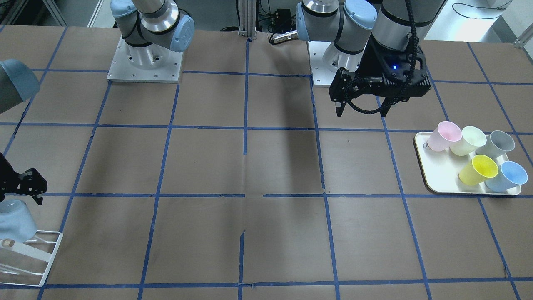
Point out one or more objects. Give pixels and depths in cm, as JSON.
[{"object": "cream plastic tray", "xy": [440, 169], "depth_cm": 92.2}, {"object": "pink plastic cup", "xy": [445, 133], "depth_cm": 94.2}, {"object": "pale green plastic cup", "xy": [473, 138], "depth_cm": 93.0}, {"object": "grey plastic cup", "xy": [498, 142], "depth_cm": 91.7}]
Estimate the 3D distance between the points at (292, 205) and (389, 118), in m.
0.48
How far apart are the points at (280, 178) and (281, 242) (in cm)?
19.2
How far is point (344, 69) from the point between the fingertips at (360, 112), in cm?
12.0
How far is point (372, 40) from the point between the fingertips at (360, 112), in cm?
17.1
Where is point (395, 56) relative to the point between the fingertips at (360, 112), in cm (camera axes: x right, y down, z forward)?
0.2, -6.2, -16.1
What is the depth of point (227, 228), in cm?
80.0
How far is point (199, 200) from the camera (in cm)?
83.7
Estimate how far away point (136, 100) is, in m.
1.00
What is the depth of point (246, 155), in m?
0.92
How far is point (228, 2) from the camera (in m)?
2.35
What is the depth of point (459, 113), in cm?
104.5
